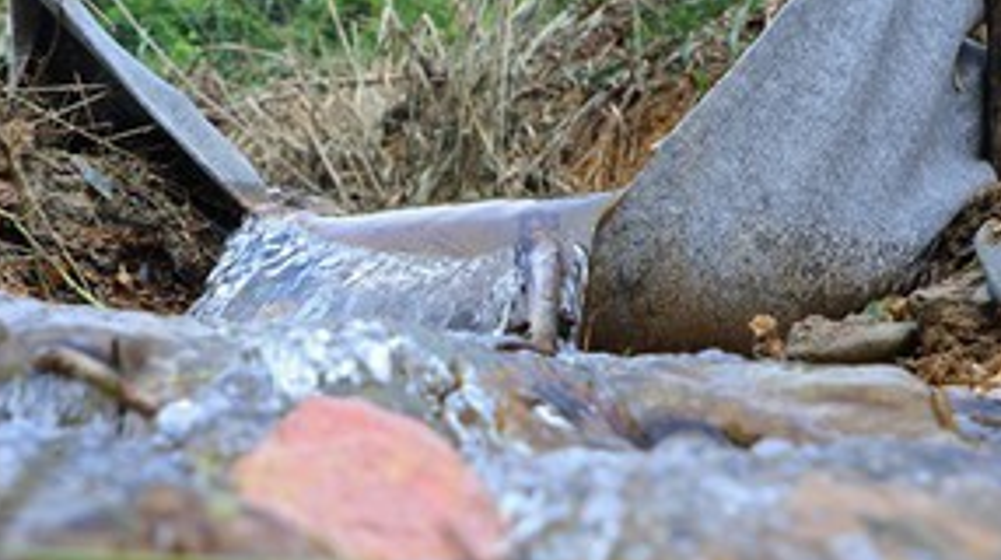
Q: Say the depth of the rock at 369,484. (Unit: millimetres)
A: 580 millimetres
